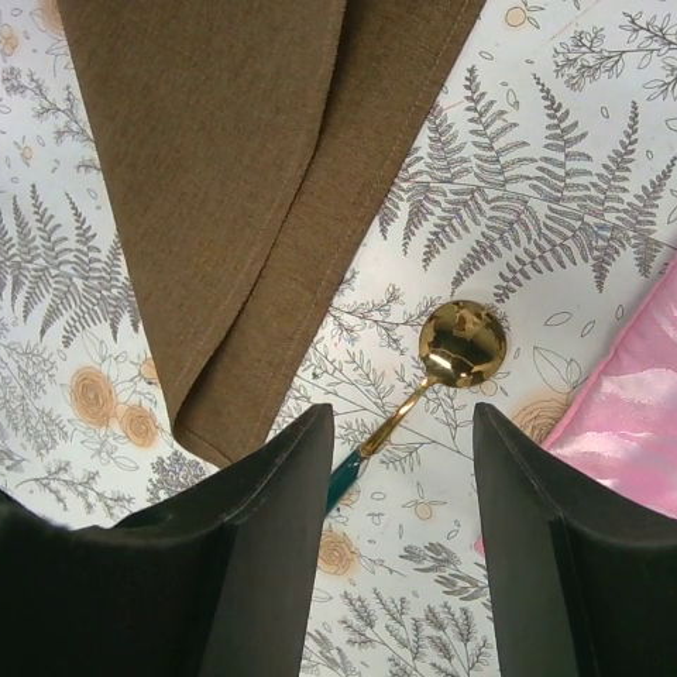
**How far would my fingertips travel in a straight line to get to the brown cloth napkin seen at <257, 123>? Tell me briefly.**
Straight-line range from the fingertips to the brown cloth napkin seen at <257, 123>: 20.5 cm.

**Straight-line distance, gripper fingertips to the spoon seen at <460, 339>? Tell me briefly.**
The spoon seen at <460, 339> sits 9.1 cm from the gripper's fingertips.

